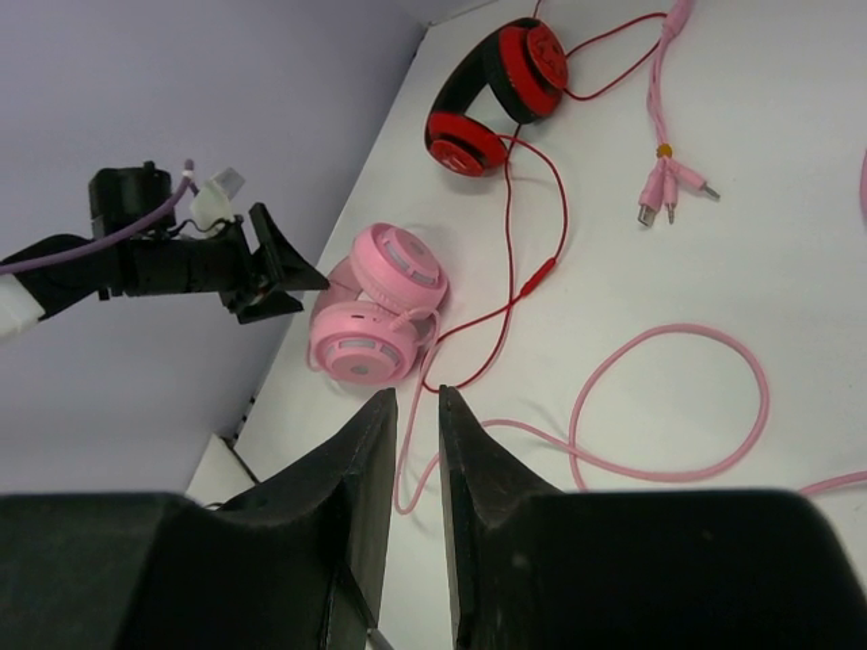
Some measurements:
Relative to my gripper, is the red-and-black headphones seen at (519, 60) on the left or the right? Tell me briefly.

Looks like right.

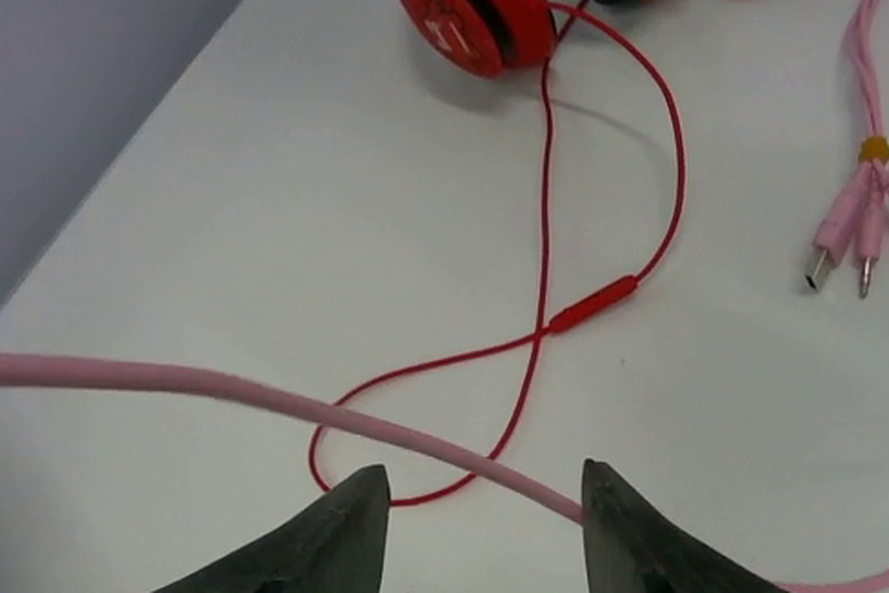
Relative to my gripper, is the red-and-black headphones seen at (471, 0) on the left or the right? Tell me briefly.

Looks like left.

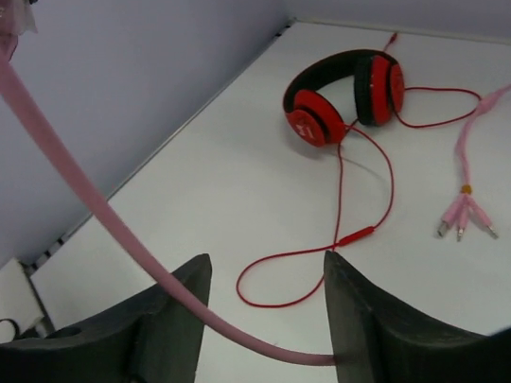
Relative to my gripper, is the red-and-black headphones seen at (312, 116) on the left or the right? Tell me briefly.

Looks like right.

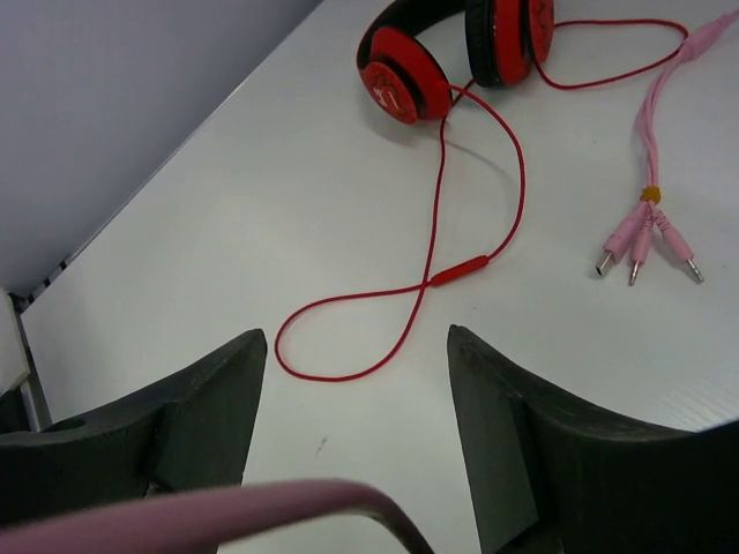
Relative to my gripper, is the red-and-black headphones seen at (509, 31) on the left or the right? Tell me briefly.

Looks like right.

